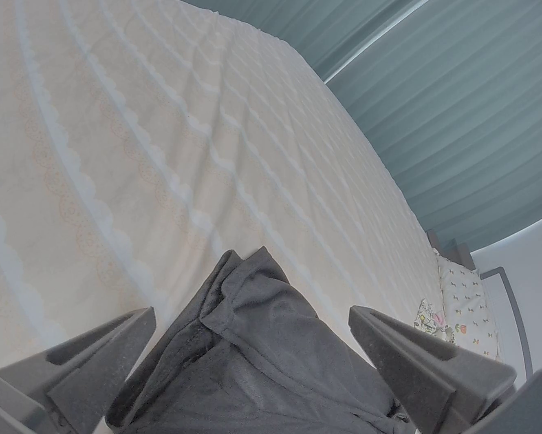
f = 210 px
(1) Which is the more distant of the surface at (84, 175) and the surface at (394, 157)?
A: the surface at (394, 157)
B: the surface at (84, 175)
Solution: A
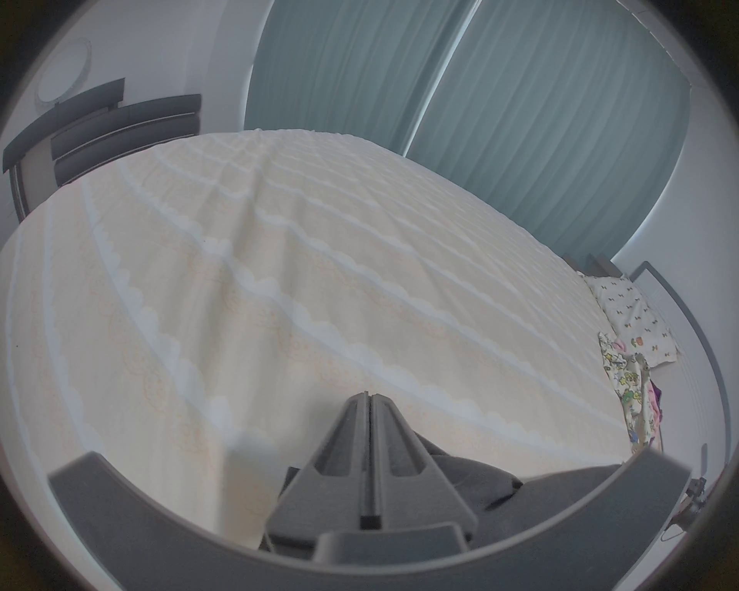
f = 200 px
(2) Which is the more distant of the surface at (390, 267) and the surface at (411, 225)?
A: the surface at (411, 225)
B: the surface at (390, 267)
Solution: A
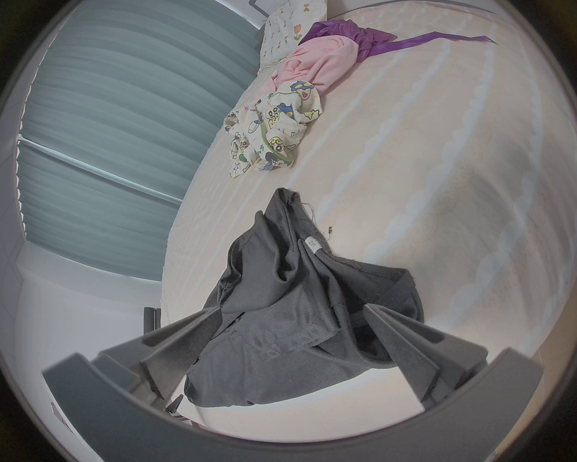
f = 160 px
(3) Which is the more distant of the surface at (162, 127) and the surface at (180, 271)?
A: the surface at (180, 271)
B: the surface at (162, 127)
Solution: B
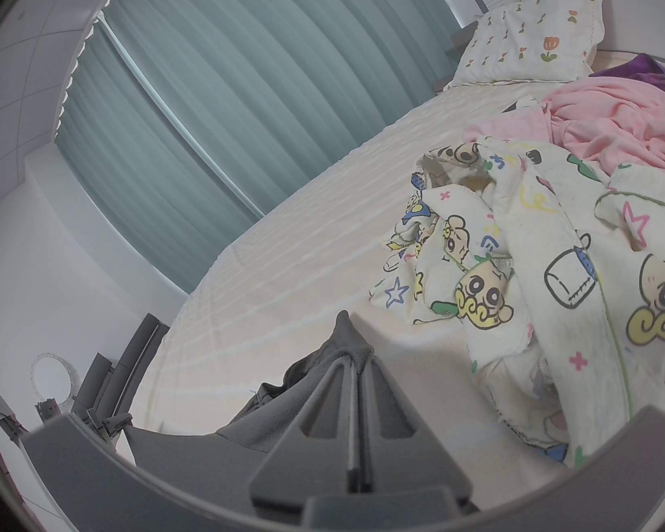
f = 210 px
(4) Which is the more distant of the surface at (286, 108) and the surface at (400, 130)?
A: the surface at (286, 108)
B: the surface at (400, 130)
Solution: A
